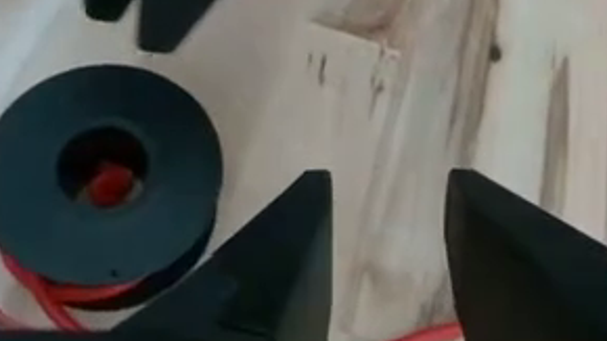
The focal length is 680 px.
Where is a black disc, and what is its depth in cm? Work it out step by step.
Pixel: (105, 114)
Edge pixels: (44, 276), (164, 80)
Span in pixels = √((164 - 44)² + (276 - 80)²) = 230 px
Actual span ≈ 6.6 cm
Distance from the camera = focal length × actual span / span in pixels = 680 × 6.6 / 230 = 19.5 cm
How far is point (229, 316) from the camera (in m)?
0.061
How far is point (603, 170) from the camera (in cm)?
25.8
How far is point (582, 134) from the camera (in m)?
0.265
